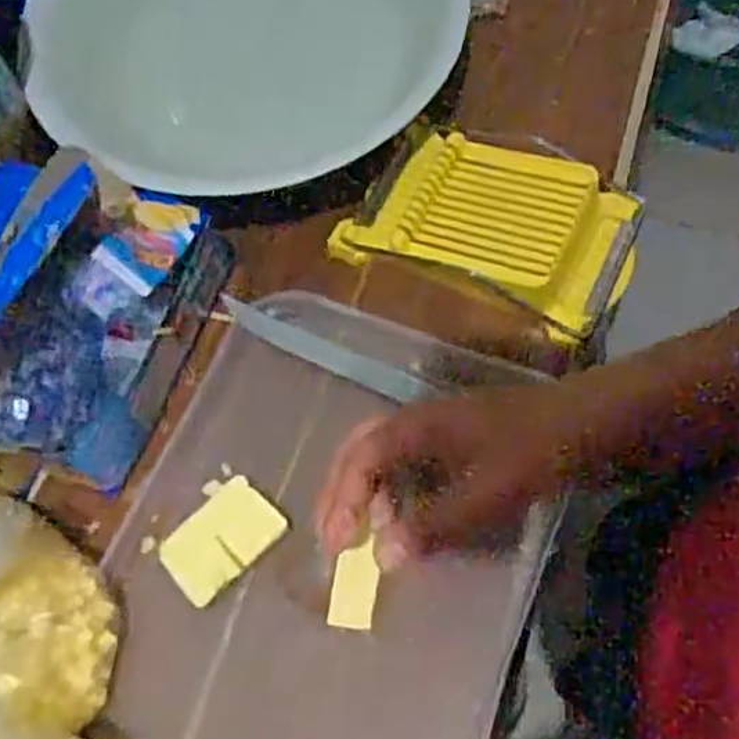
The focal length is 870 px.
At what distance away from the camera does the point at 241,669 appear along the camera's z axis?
1.659 ft

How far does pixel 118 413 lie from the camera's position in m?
0.548

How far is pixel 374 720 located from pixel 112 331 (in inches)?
10.66

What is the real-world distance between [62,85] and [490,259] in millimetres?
495

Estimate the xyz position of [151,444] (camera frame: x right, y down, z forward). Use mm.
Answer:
(-136, 46, 571)

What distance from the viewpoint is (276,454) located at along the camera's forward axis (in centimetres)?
55.1

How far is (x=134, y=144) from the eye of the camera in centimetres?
91.0

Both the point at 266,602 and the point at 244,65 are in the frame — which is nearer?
the point at 266,602

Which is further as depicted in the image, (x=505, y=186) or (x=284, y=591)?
(x=505, y=186)

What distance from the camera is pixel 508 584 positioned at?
50.7cm

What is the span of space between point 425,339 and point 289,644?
19.9 cm

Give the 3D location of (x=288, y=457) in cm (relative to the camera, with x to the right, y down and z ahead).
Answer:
(-4.8, 5.3, 54.9)

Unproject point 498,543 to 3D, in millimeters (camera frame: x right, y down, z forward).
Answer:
(75, 98, 497)

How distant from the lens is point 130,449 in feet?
1.816

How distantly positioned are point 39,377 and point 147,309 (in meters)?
0.071

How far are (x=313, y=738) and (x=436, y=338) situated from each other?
0.797 feet

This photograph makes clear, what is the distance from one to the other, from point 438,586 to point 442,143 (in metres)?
0.302

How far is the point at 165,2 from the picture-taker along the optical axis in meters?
0.782

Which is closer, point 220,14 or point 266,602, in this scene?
point 266,602

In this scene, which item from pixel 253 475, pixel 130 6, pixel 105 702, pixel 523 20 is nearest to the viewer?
pixel 105 702

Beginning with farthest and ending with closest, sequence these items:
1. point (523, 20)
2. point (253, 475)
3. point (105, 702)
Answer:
point (523, 20) > point (253, 475) > point (105, 702)

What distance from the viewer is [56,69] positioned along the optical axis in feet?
2.691

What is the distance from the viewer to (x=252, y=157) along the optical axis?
0.942m
